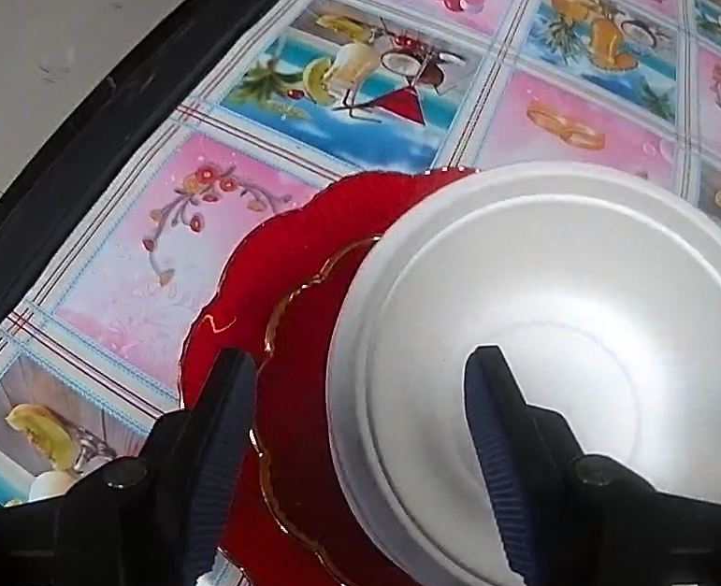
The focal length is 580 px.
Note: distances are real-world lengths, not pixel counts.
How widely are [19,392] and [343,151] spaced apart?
8.19 inches

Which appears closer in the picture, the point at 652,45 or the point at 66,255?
the point at 66,255

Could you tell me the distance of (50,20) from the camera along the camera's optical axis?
1.329 metres

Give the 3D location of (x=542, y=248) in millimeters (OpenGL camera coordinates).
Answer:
(55, 13, -169)

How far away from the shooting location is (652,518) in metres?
0.067

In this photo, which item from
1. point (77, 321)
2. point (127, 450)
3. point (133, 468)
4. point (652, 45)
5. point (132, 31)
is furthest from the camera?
point (132, 31)

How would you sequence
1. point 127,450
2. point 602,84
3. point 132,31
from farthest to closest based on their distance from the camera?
point 132,31 → point 602,84 → point 127,450

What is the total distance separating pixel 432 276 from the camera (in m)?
0.160

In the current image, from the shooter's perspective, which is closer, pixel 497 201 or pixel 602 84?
pixel 497 201

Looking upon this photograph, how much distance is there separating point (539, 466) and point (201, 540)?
2.06 inches

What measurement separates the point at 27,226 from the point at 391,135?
207mm

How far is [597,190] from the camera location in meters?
0.162

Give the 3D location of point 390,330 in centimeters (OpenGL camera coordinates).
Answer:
(0.8, -1.0, -15.1)

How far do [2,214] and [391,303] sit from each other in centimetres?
23.4

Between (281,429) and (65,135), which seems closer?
(281,429)

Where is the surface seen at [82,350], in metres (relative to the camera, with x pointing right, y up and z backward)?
(-0.125, -0.029, -0.238)

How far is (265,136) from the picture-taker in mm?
306

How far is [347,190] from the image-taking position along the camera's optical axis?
24.2 cm

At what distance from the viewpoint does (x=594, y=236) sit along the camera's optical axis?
16.7 cm

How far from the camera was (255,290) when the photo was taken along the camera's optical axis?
21.4 cm

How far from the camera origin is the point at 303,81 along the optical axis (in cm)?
32.7

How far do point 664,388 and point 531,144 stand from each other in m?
0.207

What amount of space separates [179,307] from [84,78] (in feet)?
4.220
